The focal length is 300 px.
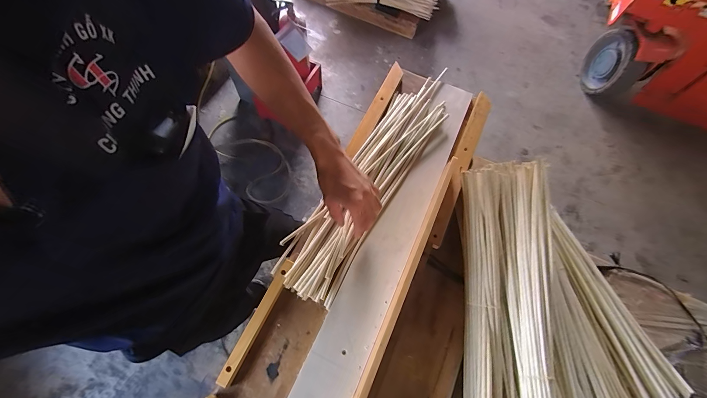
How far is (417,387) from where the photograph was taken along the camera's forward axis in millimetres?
604

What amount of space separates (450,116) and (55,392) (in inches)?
69.41

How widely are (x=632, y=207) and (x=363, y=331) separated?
188.0cm

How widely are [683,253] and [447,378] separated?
5.984 ft

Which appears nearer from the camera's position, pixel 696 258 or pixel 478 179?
pixel 478 179

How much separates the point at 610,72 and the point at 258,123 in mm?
2095

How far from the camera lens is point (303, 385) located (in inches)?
19.92

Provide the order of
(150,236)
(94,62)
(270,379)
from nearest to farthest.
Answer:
(94,62) < (150,236) < (270,379)

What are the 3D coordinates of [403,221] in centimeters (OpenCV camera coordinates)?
(10.3, 4.7, 61.4)

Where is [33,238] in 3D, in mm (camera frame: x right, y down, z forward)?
(-203, 25, 190)

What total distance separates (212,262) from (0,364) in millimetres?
1503

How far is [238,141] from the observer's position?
158.2cm

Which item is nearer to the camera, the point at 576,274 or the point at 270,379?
the point at 270,379

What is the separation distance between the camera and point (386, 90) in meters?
0.72

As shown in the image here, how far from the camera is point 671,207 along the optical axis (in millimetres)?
1660

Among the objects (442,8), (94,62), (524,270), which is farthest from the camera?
(442,8)

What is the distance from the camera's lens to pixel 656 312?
0.70m

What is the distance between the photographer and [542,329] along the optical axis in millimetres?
549

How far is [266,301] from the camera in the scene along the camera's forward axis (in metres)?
0.55

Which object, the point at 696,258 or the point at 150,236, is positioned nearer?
the point at 150,236

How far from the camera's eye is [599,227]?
163.9 centimetres

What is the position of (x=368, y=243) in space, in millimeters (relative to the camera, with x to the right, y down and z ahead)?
(30, 88, 592)

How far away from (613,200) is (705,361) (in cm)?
122.3
